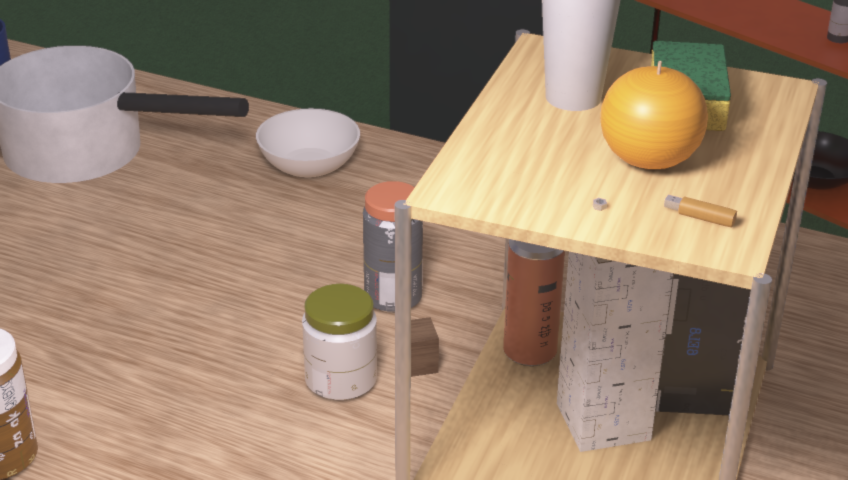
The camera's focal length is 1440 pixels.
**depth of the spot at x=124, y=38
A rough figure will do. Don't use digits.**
Three hundred ninety-nine centimetres.

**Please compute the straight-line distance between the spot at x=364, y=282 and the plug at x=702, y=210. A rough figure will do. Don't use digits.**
Fifty-one centimetres.

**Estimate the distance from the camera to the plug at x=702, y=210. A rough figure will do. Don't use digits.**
One hundred five centimetres.

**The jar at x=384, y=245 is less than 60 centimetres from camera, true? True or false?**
False.

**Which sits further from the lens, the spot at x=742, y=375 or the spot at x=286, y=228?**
The spot at x=286, y=228.

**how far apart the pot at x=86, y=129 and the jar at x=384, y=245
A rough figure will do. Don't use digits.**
Forty-four centimetres.

